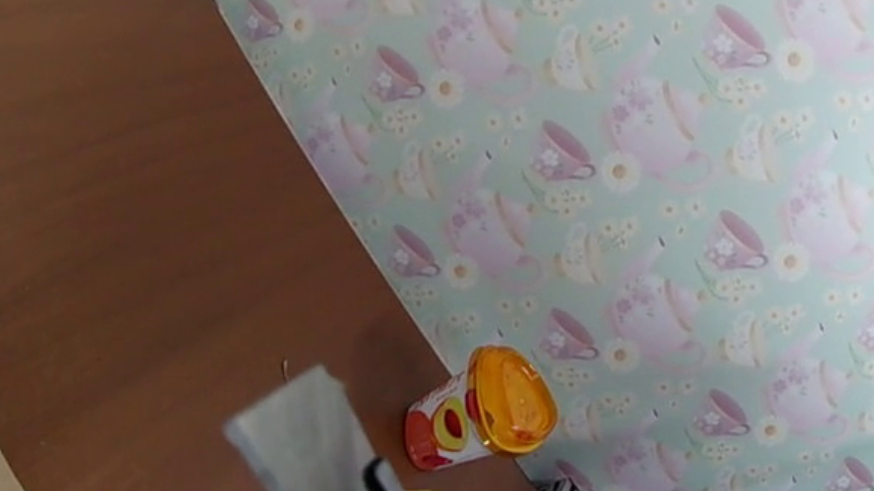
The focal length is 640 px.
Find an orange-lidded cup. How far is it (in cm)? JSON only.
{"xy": [493, 410], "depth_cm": 47.3}
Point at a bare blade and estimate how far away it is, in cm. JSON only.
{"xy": [300, 438], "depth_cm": 6.1}
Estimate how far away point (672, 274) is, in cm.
60.9
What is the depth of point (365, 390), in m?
0.521
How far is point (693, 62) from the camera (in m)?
0.552
